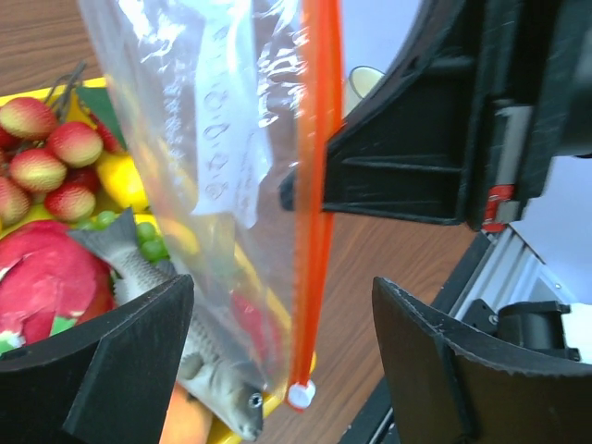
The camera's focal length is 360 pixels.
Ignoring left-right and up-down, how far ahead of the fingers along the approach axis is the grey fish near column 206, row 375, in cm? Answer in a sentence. In the pointing direction, the distance still to close between the jaws and the grey fish near column 206, row 375 is 1.0 centimeters.
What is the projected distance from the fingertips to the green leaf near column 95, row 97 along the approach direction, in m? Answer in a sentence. To be level with the green leaf near column 95, row 97, the gripper must still advance 0.223 meters.
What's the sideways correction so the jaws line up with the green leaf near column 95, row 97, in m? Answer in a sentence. The off-center distance of the green leaf near column 95, row 97 from the gripper centerline is 0.178 meters left.
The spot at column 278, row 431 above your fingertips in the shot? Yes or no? No.
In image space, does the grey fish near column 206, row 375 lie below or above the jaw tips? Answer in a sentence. The grey fish near column 206, row 375 appears below the jaw tips in the picture.
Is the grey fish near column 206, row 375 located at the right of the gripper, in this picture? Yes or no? No.
